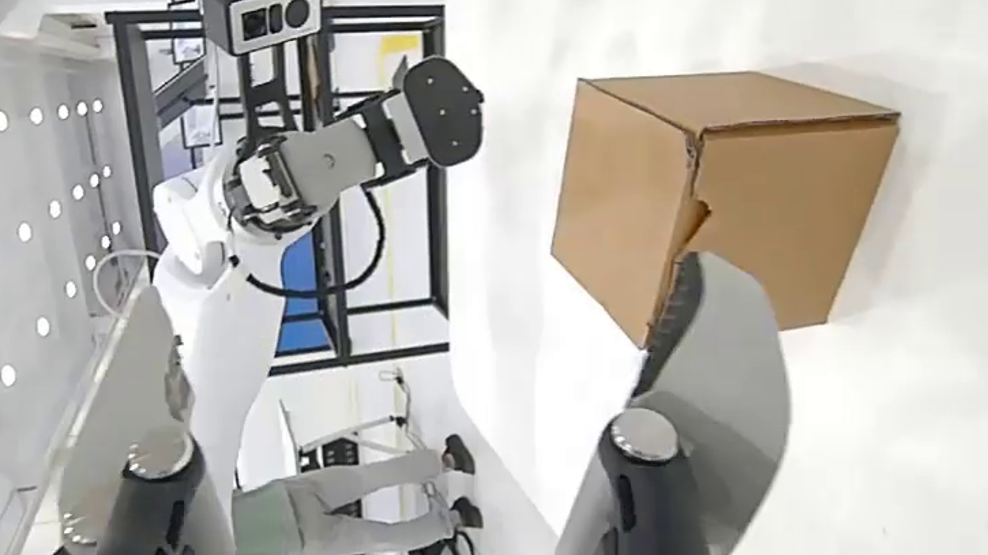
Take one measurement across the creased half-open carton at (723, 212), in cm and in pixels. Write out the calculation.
Physical span: about 11.5 cm
Edge pixels: (562, 188), (860, 234)
Span in pixels = sqrt((860 - 562)^2 + (234 - 188)^2) = 302 px
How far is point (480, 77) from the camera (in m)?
0.607
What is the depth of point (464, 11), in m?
0.620
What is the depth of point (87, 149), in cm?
582.0
